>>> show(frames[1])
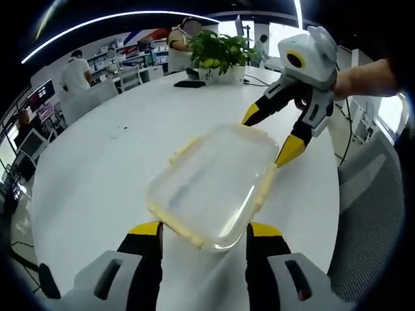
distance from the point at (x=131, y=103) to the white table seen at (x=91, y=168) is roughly 409 mm
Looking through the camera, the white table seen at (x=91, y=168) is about 255 mm away.
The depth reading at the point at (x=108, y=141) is 331 mm.
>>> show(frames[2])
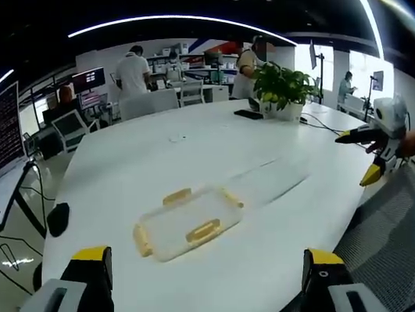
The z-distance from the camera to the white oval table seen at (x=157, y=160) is 490 mm.
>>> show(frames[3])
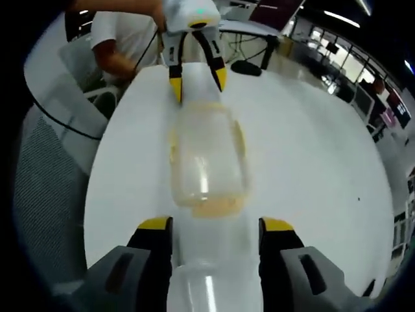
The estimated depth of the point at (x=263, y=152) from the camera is 218 mm.
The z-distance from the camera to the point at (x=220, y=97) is 280 mm.
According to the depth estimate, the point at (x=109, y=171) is 176 mm from the camera.
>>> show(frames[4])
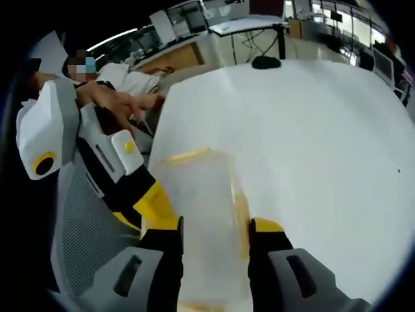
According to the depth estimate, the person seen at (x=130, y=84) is 622 mm from the camera.
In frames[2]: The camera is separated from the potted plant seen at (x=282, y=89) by 744 mm.
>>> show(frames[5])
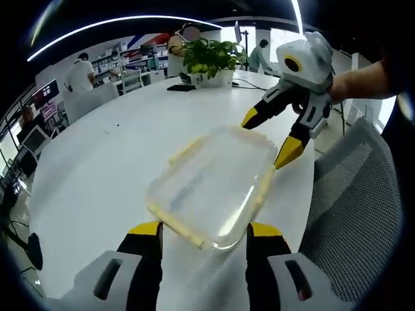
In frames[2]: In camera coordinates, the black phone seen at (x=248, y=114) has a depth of 879 mm.
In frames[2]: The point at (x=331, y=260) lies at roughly 73 mm from the camera.
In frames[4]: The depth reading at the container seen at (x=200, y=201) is 202 mm.
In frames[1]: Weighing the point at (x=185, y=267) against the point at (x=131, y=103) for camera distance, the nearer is the point at (x=185, y=267).
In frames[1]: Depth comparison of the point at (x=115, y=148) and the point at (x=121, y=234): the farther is the point at (x=115, y=148).
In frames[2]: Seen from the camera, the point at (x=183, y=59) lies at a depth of 5122 mm.
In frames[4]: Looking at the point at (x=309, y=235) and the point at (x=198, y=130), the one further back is the point at (x=198, y=130).
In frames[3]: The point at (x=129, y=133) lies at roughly 215 mm from the camera.
